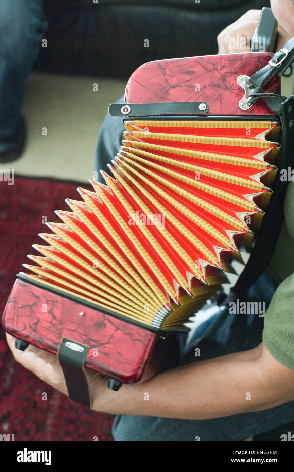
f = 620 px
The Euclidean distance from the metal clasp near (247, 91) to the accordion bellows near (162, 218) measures 7 inches.
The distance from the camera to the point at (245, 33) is 36 inches.
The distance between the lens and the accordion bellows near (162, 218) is 30 inches.
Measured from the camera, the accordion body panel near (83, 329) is 30 inches away.
